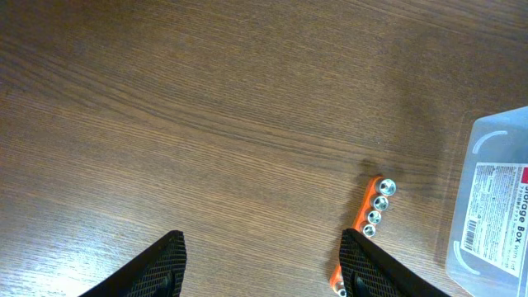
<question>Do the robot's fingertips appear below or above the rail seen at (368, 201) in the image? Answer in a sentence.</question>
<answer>In the image, the robot's fingertips are below the rail seen at (368, 201).</answer>
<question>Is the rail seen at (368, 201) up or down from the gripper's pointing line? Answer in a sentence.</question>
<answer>For pointing at the rail seen at (368, 201), the required vertical shift in the gripper's own frame is down.</answer>
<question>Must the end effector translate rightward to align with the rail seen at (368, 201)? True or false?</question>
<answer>true</answer>
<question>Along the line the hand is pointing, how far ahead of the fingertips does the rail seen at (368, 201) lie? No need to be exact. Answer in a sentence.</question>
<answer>The approach-axis offset between the TCP and the rail seen at (368, 201) is 141 millimeters.</answer>
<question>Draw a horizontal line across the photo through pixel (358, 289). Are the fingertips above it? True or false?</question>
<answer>True.</answer>
